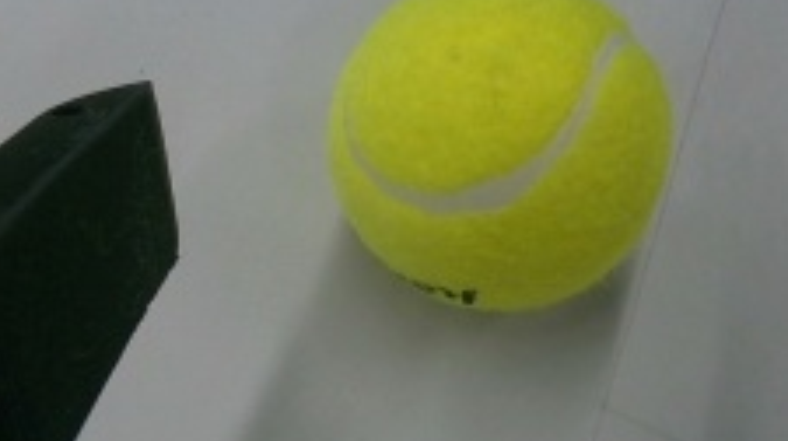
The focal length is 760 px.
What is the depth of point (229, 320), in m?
0.158
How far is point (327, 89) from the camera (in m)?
0.193
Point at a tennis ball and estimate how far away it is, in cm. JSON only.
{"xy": [502, 103], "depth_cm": 12.1}
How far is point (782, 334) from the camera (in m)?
0.181
